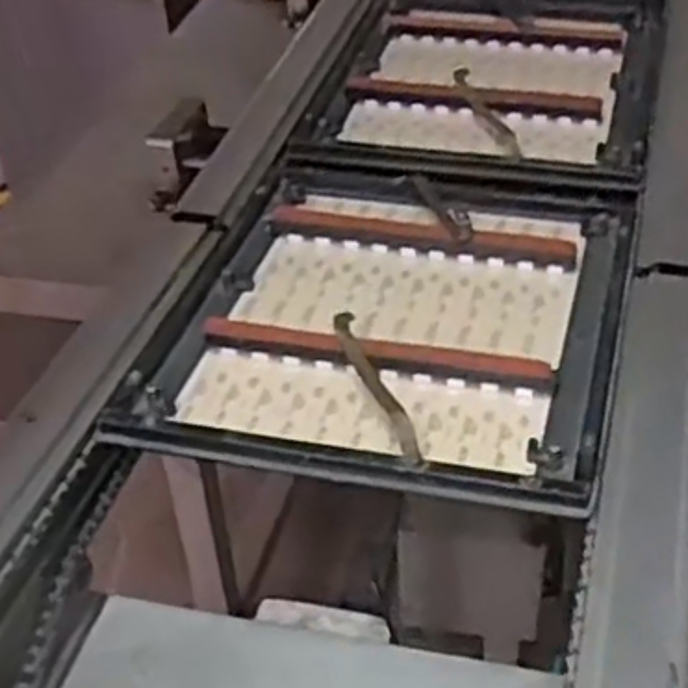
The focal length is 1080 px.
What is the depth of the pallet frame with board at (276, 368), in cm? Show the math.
Endpoints: (103, 412), (593, 488)
Physical size ≈ 31.5 cm
Size in the image = √((593 - 103)² + (488 - 412)²) = 496 px
Distance from the camera = focal length × physical size / size in the image = 1080 × 31.5 / 496 = 68.6 cm
